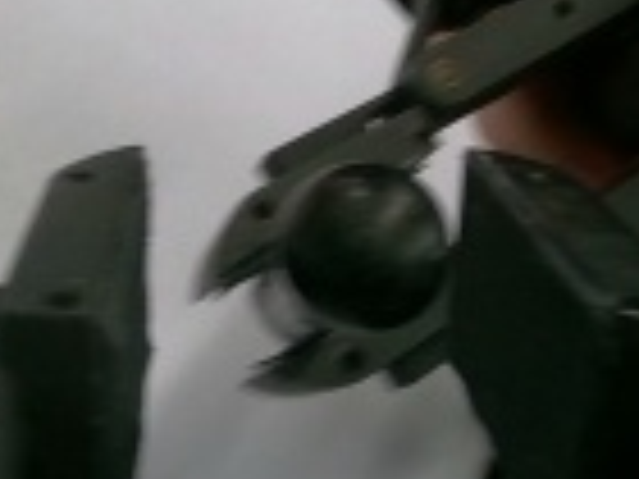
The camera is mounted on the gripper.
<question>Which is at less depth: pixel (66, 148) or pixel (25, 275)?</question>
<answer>Pixel (25, 275).</answer>
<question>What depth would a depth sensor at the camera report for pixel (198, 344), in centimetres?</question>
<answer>28.4 cm.</answer>
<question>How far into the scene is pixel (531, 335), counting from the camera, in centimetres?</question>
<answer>8.9 cm.</answer>
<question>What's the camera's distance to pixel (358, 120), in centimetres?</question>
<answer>15.3 cm.</answer>
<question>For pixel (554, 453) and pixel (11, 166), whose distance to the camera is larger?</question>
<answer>Pixel (11, 166).</answer>
